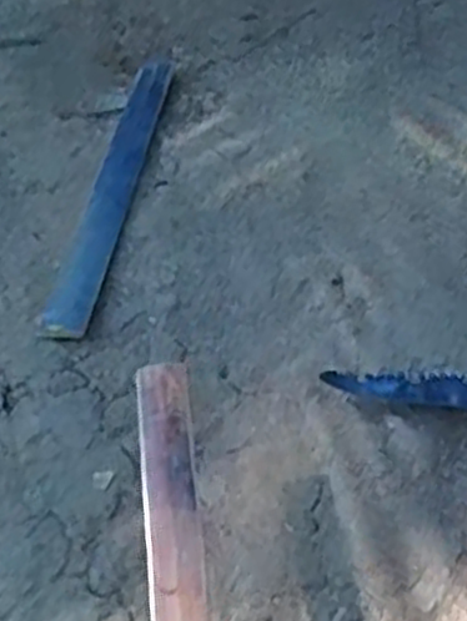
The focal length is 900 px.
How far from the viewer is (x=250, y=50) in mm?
991

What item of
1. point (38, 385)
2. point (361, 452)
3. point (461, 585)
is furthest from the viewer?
point (38, 385)

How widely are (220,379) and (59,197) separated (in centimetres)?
25.6

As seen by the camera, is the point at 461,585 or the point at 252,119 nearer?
the point at 461,585

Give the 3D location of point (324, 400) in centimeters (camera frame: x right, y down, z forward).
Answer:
(7.1, 7.0, 70.3)

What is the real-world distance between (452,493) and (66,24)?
28.29 inches

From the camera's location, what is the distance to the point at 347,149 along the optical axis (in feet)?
2.819

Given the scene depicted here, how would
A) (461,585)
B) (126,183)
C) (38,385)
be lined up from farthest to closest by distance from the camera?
(126,183) > (38,385) > (461,585)

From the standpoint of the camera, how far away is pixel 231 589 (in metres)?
0.626

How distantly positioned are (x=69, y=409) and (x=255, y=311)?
0.168 metres

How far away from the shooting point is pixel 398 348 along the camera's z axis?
2.317ft

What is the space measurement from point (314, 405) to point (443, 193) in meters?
0.253

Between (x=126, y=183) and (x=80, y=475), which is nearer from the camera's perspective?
(x=80, y=475)

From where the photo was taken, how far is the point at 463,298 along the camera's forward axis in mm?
735

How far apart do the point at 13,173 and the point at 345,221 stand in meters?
0.328

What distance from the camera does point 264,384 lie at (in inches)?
28.51

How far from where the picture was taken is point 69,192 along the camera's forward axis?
0.863 meters

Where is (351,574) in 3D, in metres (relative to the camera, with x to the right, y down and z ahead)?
(0.081, 0.179, 0.621)

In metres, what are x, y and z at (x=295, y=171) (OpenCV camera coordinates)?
(0.059, -0.133, 0.846)

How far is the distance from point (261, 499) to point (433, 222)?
0.972 feet

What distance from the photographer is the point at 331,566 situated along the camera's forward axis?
62.6 cm

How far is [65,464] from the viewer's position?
0.691 metres

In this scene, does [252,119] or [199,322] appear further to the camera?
[252,119]
